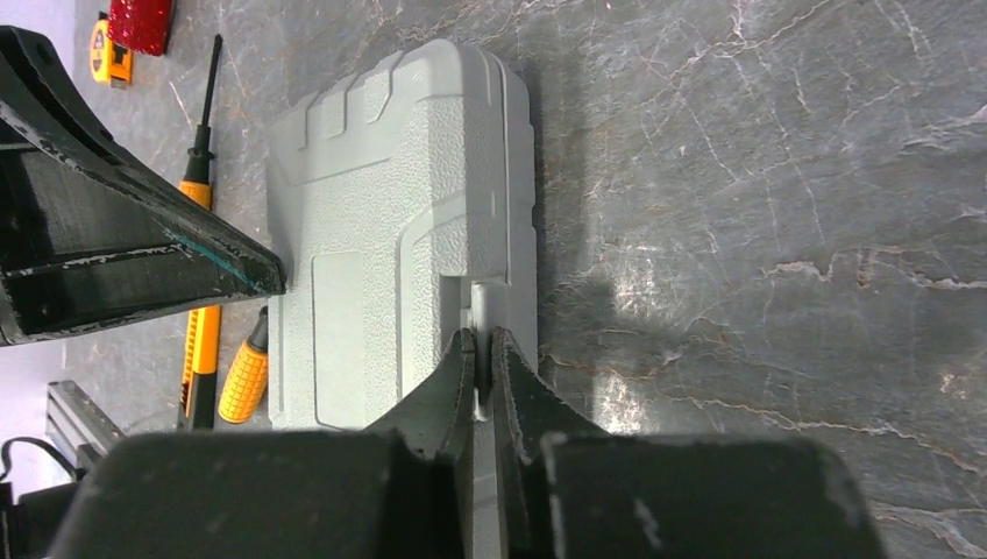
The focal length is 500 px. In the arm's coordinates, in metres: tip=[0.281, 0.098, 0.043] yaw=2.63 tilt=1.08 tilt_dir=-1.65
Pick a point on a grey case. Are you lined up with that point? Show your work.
Grey case: pixel (402, 157)
Going straight down, the gripper lands at: (555, 332)
Gap right in the picture: about -0.026 m
Gap up in the picture: about 0.057 m
Picture right, in the arm's axes = (cos(yaw), sin(yaw)) = (cos(2.63), sin(2.63)) = (-0.872, 0.490)
Picture up, in the arm's axes = (-sin(yaw), cos(yaw)) = (-0.490, -0.872)
Move = gap right * picture right + gap up * picture up = -0.026 * (-0.872, 0.490) + 0.057 * (-0.490, -0.872) = (-0.005, -0.062) m
New position = tip + move = (0.281, 0.098) + (-0.005, -0.062) = (0.276, 0.036) m
Distance to move = sqrt((-0.005)^2 + (-0.062)^2) = 0.062 m
Lined up (within 0.02 m)? 0.062 >= 0.02, so no
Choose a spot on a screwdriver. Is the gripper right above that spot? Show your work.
Screwdriver: pixel (197, 401)
Going straight down, the gripper lands at: (555, 332)
Gap right in the picture: about -0.286 m
Gap up in the picture: about -0.057 m
Picture right, in the arm's axes = (cos(yaw), sin(yaw)) = (cos(2.63), sin(2.63)) = (-0.872, 0.490)
Picture up, in the arm's axes = (-sin(yaw), cos(yaw)) = (-0.490, -0.872)
Move = gap right * picture right + gap up * picture up = -0.286 * (-0.872, 0.490) + (-0.057) * (-0.490, -0.872) = (0.277, -0.090) m
New position = tip + move = (0.281, 0.098) + (0.277, -0.090) = (0.558, 0.008) m
Distance to move = sqrt(0.277^2 + (-0.090)^2) = 0.291 m
Lined up (within 0.02 m)? 0.291 >= 0.02, so no
